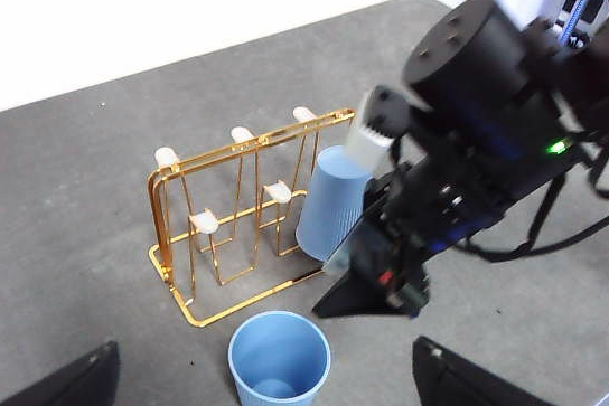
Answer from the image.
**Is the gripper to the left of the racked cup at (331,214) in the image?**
Yes

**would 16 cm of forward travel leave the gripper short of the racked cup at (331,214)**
Yes

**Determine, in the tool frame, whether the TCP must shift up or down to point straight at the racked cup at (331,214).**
Down

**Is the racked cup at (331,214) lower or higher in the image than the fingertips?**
Higher

